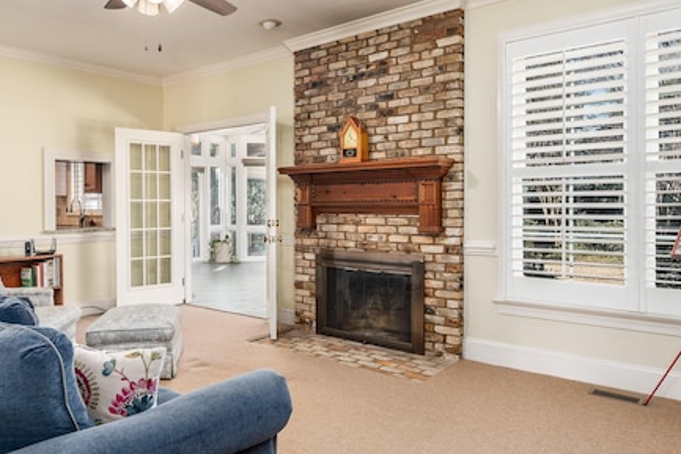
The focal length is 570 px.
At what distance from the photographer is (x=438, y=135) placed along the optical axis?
453 centimetres

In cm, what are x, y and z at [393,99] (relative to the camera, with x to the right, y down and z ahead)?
(44, -105, 478)

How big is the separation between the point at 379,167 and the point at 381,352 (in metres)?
1.52

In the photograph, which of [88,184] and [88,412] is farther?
[88,184]

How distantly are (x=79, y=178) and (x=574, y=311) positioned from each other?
5.53m

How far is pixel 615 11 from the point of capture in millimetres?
3802

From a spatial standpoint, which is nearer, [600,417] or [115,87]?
[600,417]

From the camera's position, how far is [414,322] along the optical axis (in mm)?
4603

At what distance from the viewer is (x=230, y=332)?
542cm

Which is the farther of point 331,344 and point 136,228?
point 136,228

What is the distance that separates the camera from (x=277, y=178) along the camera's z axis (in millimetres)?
5749

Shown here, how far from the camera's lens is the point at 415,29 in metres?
4.66

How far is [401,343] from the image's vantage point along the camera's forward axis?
4678 millimetres

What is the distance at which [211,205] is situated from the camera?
12463mm

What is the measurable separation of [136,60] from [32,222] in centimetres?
205

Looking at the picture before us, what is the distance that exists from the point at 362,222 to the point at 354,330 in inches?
38.5

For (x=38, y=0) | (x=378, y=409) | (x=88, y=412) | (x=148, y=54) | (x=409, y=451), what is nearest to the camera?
(x=88, y=412)

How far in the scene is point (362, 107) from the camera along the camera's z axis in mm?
4996

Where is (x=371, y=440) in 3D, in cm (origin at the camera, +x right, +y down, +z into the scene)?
(16, 111, 288)

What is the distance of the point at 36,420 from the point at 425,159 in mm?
3477

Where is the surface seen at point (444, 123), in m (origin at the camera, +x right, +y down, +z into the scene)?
(0.81, -0.80, 4.50)

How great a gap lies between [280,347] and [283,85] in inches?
104

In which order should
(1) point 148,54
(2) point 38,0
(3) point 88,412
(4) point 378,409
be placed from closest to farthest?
(3) point 88,412 → (4) point 378,409 → (2) point 38,0 → (1) point 148,54
